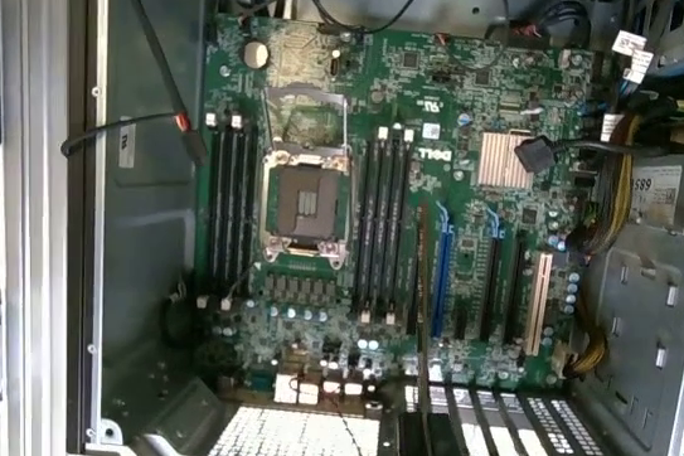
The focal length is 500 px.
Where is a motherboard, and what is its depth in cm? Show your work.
Location: (372, 214)
Edge pixels: (377, 381), (408, 32)
Size in pixels = sqrt((408 - 377)^2 + (381 - 32)^2) = 350 px
Physical size ≈ 29.0 cm
Depth = focal length * physical size / size in pixels = 500 * 29.0 / 350 = 41.4 cm
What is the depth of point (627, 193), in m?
0.325
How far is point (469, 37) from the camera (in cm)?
39.1
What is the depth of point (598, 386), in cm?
37.9
